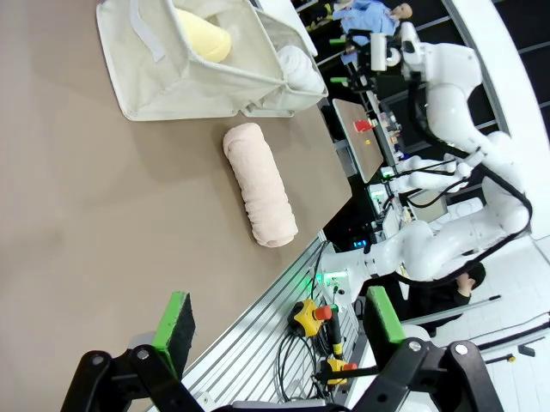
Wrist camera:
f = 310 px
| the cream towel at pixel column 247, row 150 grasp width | 7.0 centimeters |
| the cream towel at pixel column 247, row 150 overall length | 21.3 centimeters |
